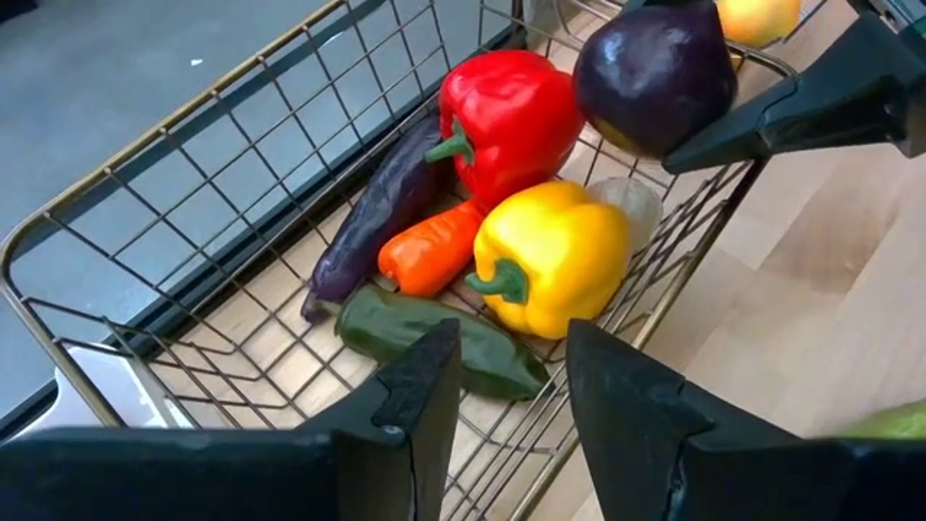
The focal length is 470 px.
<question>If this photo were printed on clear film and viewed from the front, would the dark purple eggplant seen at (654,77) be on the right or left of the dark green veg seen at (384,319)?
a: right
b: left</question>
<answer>a</answer>
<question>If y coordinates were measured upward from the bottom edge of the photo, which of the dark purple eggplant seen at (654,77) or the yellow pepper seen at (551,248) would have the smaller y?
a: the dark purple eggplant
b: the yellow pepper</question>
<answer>b</answer>
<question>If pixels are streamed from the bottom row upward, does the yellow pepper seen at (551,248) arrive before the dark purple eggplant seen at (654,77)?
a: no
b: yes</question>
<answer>b</answer>
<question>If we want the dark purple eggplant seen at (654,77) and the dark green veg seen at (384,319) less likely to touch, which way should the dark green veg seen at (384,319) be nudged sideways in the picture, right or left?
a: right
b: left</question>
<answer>b</answer>
